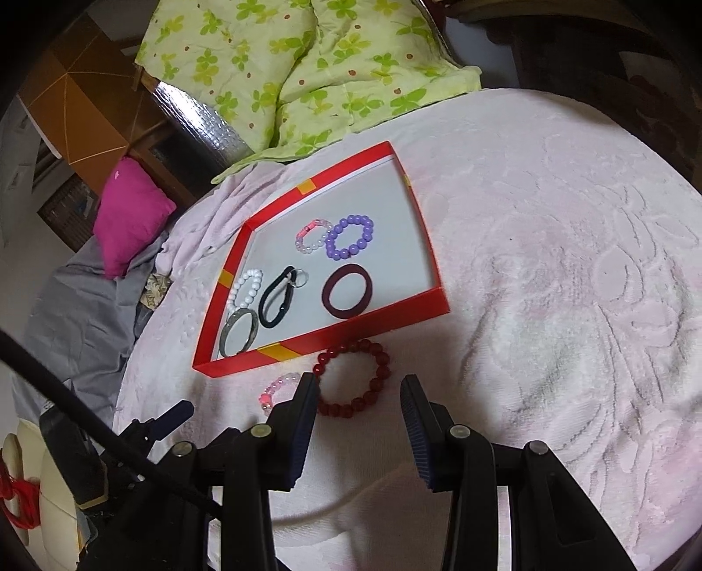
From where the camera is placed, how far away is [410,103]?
0.447 metres

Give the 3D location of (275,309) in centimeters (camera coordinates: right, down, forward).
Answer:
(-8.2, 0.0, 26.8)

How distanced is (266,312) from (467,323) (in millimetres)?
198

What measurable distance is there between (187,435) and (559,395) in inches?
14.12

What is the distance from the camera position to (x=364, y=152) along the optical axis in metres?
0.323

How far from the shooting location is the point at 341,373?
193 mm

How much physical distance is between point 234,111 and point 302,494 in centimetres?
100.8

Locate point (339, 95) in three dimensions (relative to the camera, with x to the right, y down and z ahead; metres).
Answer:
(-0.044, -0.588, 0.567)

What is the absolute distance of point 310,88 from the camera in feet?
1.908

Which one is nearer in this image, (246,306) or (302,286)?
(302,286)

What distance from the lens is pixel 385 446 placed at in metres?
0.150

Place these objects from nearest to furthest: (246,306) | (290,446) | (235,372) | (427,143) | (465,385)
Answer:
(290,446), (465,385), (235,372), (246,306), (427,143)

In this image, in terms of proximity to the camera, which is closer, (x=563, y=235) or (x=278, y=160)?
(x=563, y=235)

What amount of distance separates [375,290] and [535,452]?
17.0 centimetres

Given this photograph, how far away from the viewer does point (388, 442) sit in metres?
0.151

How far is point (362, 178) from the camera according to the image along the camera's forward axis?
1.089ft

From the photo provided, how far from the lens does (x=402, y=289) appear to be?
8.06 inches

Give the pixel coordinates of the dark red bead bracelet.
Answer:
(353, 377)
